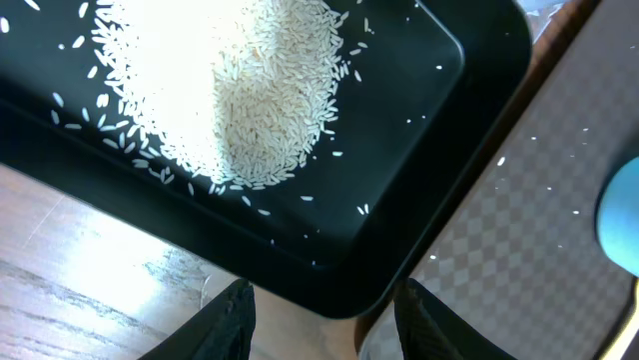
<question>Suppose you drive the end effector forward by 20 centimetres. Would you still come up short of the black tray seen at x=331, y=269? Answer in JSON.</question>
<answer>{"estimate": false}</answer>
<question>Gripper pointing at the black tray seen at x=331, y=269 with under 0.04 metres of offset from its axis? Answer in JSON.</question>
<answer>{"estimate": false}</answer>
